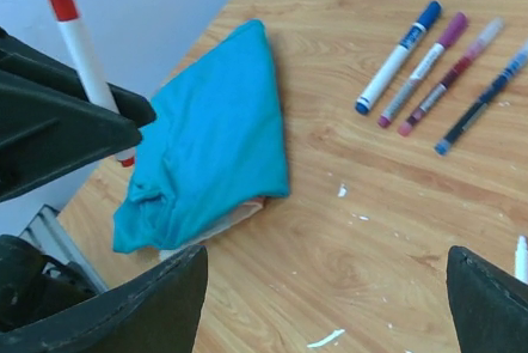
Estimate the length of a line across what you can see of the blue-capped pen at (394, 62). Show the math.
Actual size ≈ 14.4 cm
Opposite edges: (358, 111), (438, 4)
Size in the image = sqrt((438 - 358)^2 + (111 - 4)^2) = 134 px
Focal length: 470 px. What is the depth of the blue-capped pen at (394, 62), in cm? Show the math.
Distance = focal length * actual size / size in the image = 470 * 14.4 / 134 = 50.5 cm
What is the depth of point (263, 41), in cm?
60.1
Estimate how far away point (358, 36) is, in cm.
54.8
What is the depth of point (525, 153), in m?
0.355
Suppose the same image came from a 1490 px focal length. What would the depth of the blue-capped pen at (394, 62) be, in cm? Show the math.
Distance = focal length * actual size / size in the image = 1490 * 14.4 / 134 = 160.1 cm
